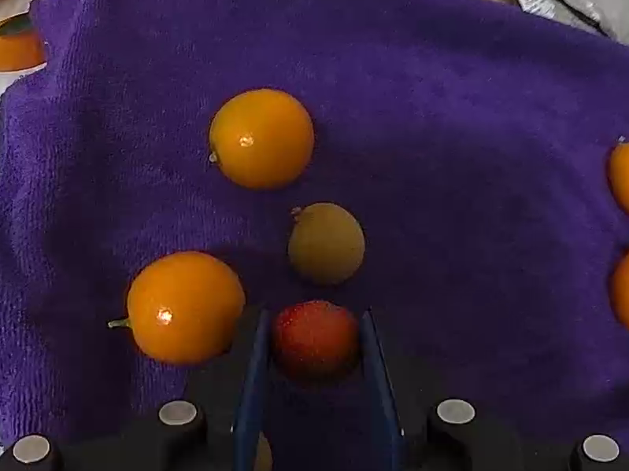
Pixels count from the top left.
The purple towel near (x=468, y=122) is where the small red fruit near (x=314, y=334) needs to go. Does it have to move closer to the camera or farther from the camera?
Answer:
Farther.
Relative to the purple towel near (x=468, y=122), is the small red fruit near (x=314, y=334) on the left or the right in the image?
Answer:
Left.
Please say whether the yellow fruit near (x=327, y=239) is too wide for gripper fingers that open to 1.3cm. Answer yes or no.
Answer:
Yes.
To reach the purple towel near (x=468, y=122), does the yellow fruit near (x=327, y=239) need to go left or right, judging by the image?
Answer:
Right.
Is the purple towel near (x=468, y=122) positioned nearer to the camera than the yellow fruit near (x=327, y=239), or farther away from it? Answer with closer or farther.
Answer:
Farther.
